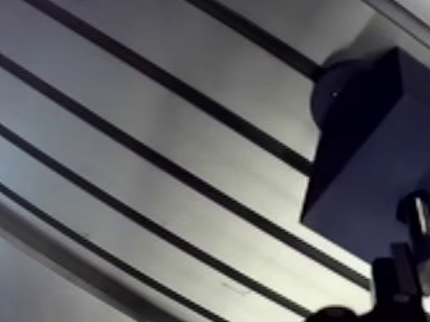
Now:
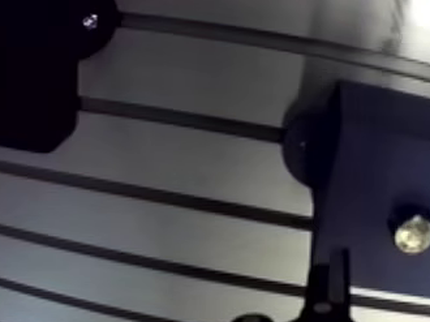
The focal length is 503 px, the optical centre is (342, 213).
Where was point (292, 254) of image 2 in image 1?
[275, 188]
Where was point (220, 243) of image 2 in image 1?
[211, 151]
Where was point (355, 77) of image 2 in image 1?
[411, 51]
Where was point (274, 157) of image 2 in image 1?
[302, 90]
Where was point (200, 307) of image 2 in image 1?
[162, 204]
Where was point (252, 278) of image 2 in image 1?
[225, 195]
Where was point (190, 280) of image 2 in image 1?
[165, 176]
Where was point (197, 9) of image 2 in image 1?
out of view
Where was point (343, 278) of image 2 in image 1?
moved
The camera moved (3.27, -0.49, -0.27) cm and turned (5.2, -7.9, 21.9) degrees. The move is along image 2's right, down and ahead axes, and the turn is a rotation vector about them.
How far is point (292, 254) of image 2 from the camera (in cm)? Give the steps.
Same point in image 1: (275, 188)
Lens distortion: small
Corrected for the turn = (275, 188) rotated by (-5.2, 7.9, -21.9) degrees = (347, 246)
Shift in x = 347 - 292 = 55 px
Pixels from centre = 347 - 342 = 5 px
Depth = (focal length × move right - pixels from centre × move ahead) / shift = (503 × 3.27 - 5 × (-0.27)) / 55 = (1644.81 - (-1.35)) / 55 = 1646.16 / 55 = 29.9 cm
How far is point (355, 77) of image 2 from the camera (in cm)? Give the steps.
Same point in image 1: (411, 51)
Lens distortion: too large to triangulate
Estimated depth ≈ 24.8 cm
